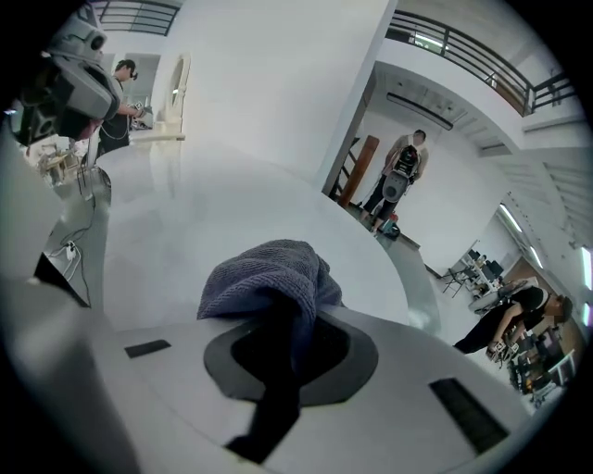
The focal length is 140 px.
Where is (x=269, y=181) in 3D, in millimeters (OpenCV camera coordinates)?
(-77, -138, 366)

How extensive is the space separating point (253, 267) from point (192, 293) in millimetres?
75

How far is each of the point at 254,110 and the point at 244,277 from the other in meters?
0.732

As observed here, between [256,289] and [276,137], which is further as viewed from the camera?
[276,137]

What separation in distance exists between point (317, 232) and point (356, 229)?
0.119m

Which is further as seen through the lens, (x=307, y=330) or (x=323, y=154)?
(x=323, y=154)

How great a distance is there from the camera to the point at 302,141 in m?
0.473

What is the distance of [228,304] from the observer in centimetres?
7.6

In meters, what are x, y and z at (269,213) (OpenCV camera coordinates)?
(-0.050, -0.034, 0.244)

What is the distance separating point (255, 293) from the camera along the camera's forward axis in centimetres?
7.9

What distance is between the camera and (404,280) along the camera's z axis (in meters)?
1.644

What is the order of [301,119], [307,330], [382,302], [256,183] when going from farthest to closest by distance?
[301,119] → [256,183] → [382,302] → [307,330]

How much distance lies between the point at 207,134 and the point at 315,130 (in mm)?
786

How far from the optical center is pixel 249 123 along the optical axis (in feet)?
1.786

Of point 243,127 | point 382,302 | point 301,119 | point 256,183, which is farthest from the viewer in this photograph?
point 243,127

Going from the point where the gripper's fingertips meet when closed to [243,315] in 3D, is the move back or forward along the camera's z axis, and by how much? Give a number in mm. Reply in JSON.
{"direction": "back", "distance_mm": 28}

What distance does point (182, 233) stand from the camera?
0.490 ft

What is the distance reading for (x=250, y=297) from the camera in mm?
78

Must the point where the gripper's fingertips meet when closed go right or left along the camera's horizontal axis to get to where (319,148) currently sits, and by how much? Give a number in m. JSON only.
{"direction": "right", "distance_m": 0.084}

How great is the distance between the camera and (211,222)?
0.182 meters

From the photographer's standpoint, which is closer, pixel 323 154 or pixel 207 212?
pixel 207 212

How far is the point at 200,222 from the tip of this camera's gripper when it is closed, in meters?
0.160

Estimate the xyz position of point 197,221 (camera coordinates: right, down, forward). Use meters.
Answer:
(-0.140, -0.015, 0.174)

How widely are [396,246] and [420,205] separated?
1.070m

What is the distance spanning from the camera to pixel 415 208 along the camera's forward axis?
7.900 feet

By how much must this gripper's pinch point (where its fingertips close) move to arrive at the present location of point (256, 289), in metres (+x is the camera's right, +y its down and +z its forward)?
(-0.017, -0.019, -0.028)

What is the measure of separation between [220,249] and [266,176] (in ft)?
1.004
